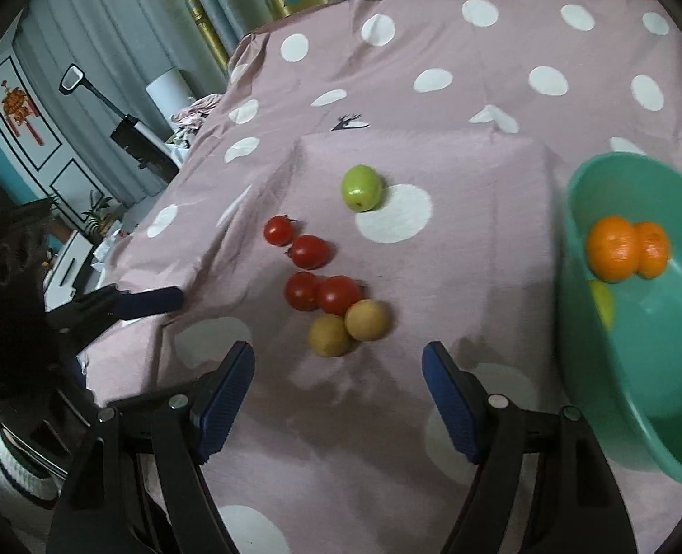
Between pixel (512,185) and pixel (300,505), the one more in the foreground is pixel (300,505).
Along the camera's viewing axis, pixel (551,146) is 214 millimetres out.
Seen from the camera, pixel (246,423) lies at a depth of 151 millimetres.
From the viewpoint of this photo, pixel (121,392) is 219 millimetres away.
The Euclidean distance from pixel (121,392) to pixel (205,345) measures 161 millimetres.
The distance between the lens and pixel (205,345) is 197 millimetres.
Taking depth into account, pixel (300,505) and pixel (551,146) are 386 millimetres apart.
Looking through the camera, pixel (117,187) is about 1610 millimetres away.
